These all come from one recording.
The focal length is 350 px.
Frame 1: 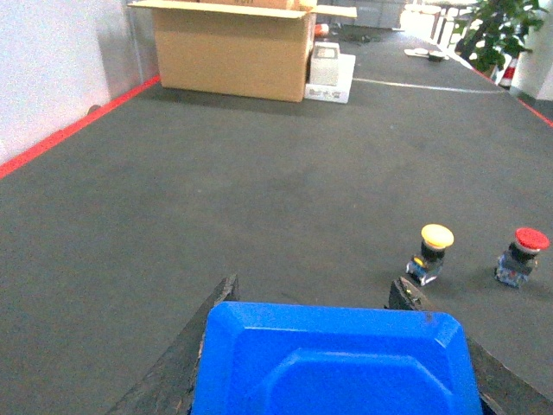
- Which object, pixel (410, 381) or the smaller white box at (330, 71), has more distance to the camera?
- the smaller white box at (330, 71)
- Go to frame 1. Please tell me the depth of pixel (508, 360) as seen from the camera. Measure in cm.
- approx. 39.4 centimetres
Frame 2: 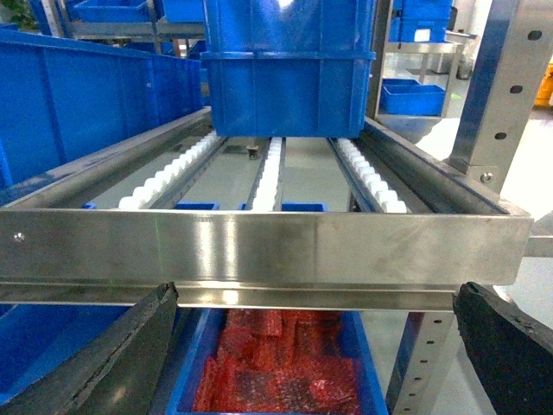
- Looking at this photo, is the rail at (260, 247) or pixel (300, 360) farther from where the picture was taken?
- pixel (300, 360)
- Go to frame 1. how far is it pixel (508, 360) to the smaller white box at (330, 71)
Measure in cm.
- approx. 92.6 centimetres
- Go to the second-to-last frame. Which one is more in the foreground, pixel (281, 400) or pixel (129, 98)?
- pixel (281, 400)
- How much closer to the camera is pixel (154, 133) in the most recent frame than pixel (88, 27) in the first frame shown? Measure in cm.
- 23.2 centimetres
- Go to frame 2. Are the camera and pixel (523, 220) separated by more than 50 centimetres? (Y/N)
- N
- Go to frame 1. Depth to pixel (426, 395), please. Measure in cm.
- approx. 6.8 centimetres
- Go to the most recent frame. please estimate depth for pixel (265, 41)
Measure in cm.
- approx. 68.5 centimetres
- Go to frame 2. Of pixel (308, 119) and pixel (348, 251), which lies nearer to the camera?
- pixel (348, 251)
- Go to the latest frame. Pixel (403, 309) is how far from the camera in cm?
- approx. 32.0 centimetres
